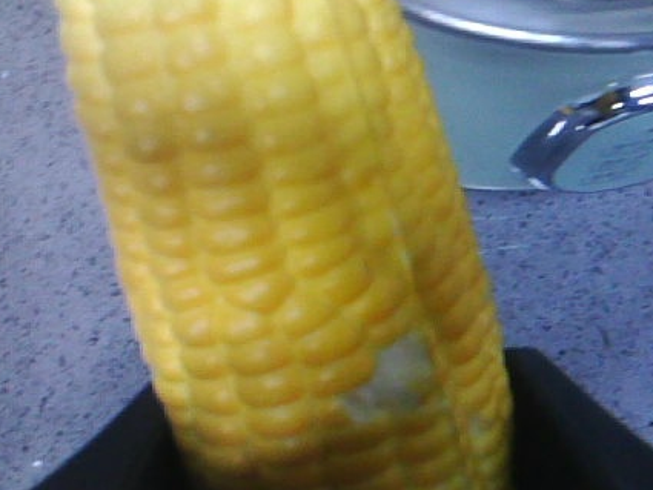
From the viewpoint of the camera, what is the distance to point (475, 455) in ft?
0.305

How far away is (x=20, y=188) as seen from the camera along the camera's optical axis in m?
0.291

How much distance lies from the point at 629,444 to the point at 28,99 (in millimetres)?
271

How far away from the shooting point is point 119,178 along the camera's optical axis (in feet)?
0.270

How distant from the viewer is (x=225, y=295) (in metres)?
0.083

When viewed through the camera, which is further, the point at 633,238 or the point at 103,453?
the point at 633,238

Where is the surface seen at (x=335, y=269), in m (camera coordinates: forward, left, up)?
(0.082, -0.001, -0.003)

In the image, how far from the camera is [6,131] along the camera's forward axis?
0.970 feet

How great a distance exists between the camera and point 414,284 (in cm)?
8.6

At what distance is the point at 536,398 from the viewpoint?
3.91 inches

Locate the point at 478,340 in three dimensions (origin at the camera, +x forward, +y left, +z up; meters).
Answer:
(0.094, -0.019, -0.012)

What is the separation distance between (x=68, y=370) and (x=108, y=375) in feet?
0.047

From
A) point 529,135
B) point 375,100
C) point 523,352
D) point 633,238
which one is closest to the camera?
point 375,100

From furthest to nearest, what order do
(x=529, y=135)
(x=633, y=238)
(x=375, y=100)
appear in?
(x=633, y=238) → (x=529, y=135) → (x=375, y=100)

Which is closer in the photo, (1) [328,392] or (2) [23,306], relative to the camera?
(1) [328,392]

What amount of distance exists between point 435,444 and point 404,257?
0.90 inches

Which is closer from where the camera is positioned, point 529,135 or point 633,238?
point 529,135

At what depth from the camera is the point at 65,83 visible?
0.981 feet

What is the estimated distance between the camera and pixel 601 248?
0.276 meters

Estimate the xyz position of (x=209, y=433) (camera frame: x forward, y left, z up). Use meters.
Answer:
(0.090, 0.014, -0.022)

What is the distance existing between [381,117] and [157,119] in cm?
2.4

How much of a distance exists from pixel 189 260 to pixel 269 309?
1.0cm
